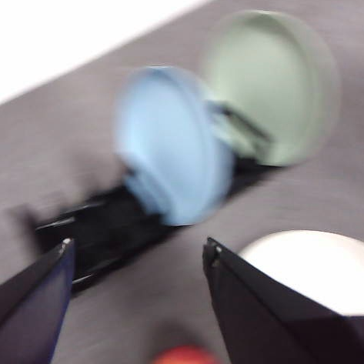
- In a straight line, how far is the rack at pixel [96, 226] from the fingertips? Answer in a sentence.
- The rack at pixel [96, 226] lies roughly 37.0 centimetres from the fingertips.
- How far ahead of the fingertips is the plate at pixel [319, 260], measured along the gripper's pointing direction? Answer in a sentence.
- To be level with the plate at pixel [319, 260], the gripper must still advance 24.5 centimetres.
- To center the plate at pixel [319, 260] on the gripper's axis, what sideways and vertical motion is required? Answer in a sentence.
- The alignment correction needed for the plate at pixel [319, 260] in the tool frame is 21.4 centimetres right and 16.6 centimetres down.
